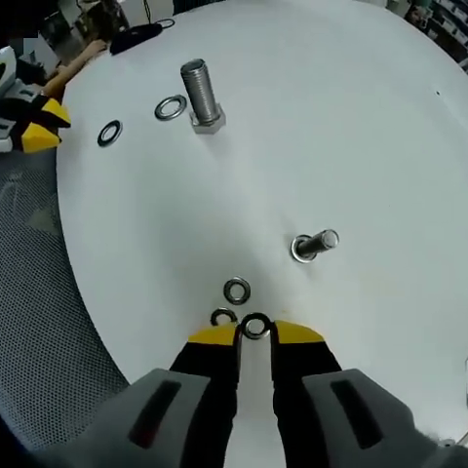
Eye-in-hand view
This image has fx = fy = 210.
Operator: I'm about to grab the small steel washer at (238, 282). How wide is it, in metres?
Robot: 0.019 m
Operator: Depth of the small steel washer at (238, 282) from the viewer?
[A] 0.069 m
[B] 0.145 m
Robot: B
